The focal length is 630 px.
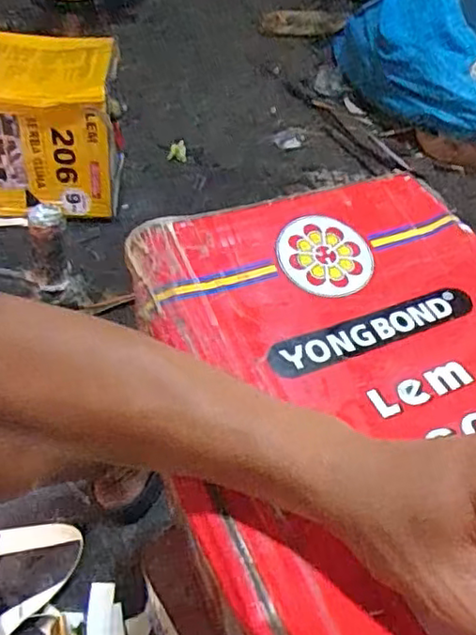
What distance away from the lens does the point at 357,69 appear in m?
1.411

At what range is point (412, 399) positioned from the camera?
0.361 metres

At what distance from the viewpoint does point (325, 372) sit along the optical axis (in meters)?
0.373

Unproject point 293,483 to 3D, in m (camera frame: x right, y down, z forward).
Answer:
(0.024, 0.073, 0.273)

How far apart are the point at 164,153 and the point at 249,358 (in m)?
0.959

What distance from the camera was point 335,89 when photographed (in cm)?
143.9

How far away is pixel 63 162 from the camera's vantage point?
0.998 meters

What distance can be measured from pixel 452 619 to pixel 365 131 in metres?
1.306

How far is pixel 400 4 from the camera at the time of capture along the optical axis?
1.296 m

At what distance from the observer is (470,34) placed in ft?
3.943

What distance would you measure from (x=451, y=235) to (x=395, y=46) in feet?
3.280

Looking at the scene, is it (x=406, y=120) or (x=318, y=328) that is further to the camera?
(x=406, y=120)

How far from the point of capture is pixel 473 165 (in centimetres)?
129.6

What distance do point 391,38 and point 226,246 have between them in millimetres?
1082

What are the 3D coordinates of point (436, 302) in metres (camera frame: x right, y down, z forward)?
(0.129, -0.009, 0.409)

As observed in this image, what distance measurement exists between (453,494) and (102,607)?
22.78 inches

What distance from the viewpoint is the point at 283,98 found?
1.434m

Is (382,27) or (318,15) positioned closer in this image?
(382,27)

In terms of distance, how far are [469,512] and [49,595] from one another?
1.988ft

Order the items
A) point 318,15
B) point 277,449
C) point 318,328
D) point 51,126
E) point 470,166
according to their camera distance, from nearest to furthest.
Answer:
point 277,449, point 318,328, point 51,126, point 470,166, point 318,15

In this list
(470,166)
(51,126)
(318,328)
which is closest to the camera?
(318,328)

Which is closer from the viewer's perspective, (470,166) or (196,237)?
(196,237)

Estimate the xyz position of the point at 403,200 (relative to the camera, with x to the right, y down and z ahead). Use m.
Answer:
(0.121, -0.085, 0.462)
